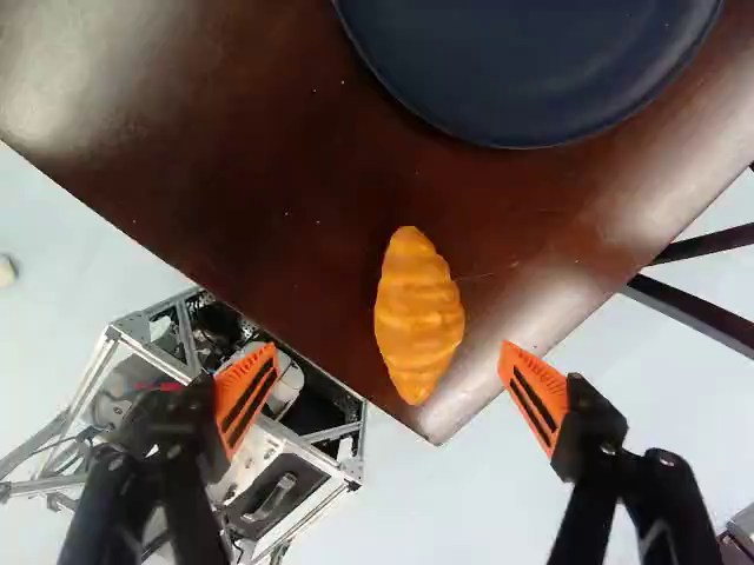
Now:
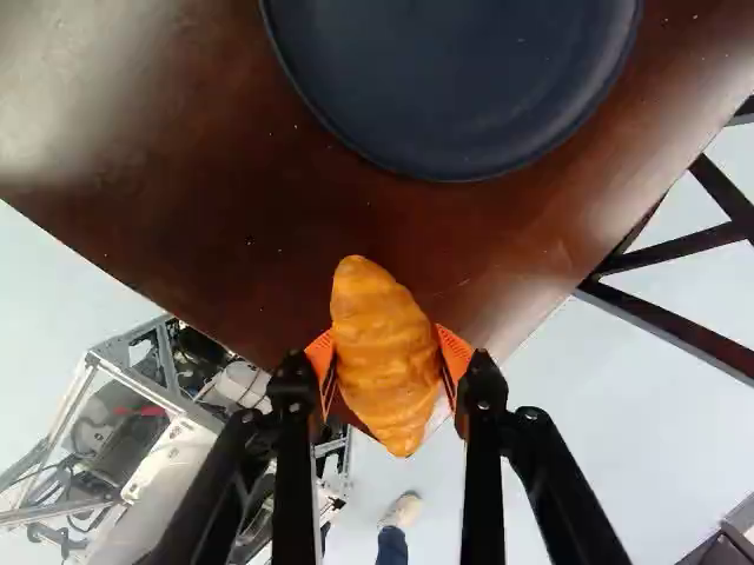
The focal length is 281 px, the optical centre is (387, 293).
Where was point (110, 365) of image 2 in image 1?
[130, 339]
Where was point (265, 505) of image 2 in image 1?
[281, 484]
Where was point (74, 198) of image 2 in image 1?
[101, 157]
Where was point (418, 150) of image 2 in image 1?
[479, 111]
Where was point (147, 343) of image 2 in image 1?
[167, 319]
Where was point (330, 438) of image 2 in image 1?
[342, 420]
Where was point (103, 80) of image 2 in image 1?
[134, 26]
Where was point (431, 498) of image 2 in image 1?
[438, 486]
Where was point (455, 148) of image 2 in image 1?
[521, 111]
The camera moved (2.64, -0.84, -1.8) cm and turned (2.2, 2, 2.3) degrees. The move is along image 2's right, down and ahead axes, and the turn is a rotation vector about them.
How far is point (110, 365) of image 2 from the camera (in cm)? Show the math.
In image 1: (130, 339)
Lens distortion: small
Without the rotation = (130, 339) rotated by (-2.2, -2, -2.3) degrees = (112, 363)
Shift in x = 112 - 110 = 2 px, too small to triangulate
Depth ≈ 47.3 cm
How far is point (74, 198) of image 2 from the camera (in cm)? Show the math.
In image 1: (101, 157)
Lens distortion: too large to triangulate
Depth ≈ 21.3 cm
